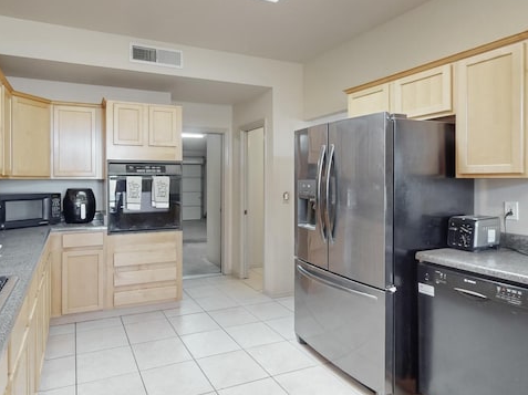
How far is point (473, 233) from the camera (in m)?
2.258
